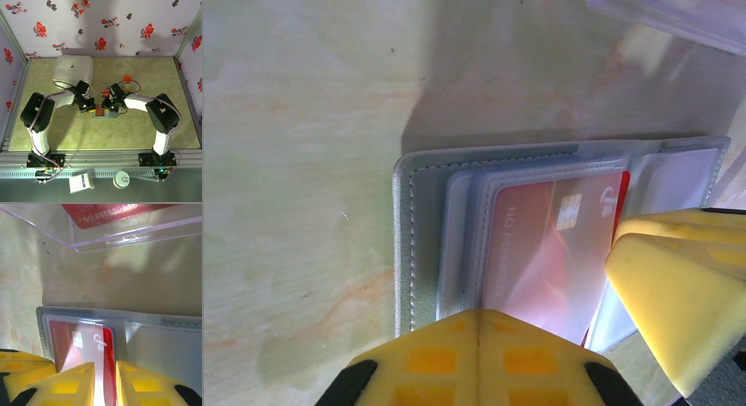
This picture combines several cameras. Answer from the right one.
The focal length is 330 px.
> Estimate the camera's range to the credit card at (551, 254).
0.100 metres
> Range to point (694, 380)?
0.081 metres
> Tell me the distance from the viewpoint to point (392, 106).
0.069 metres
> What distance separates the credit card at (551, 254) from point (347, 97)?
0.070 metres
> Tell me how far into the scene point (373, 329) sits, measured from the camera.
0.090 metres
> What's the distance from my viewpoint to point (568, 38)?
0.087 metres
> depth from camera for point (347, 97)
0.064 metres
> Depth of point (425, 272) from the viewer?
0.086 metres
